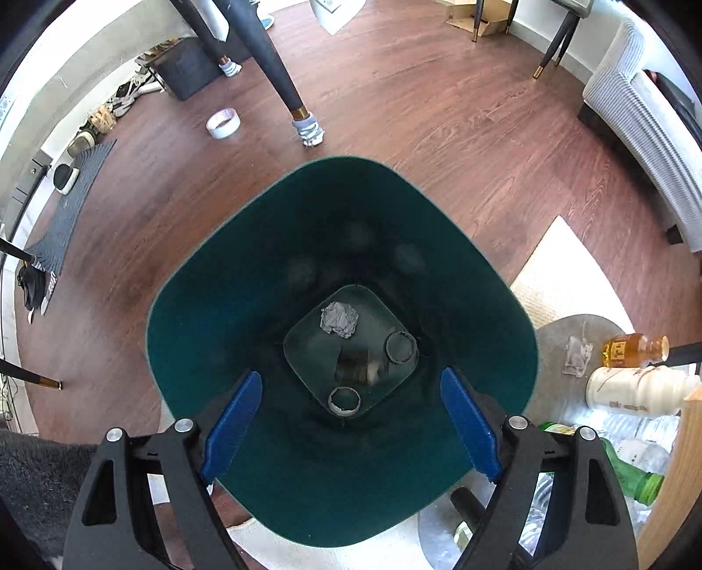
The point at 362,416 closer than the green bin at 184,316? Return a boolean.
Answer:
false
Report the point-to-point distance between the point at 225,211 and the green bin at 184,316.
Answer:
My estimate is 377 mm.
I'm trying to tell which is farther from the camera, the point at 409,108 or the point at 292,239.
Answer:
the point at 409,108
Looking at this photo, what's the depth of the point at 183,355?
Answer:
Looks like 181 mm.
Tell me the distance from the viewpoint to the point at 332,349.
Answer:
Somewhere near 418 mm.
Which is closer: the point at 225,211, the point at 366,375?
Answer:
The point at 366,375 is nearer.
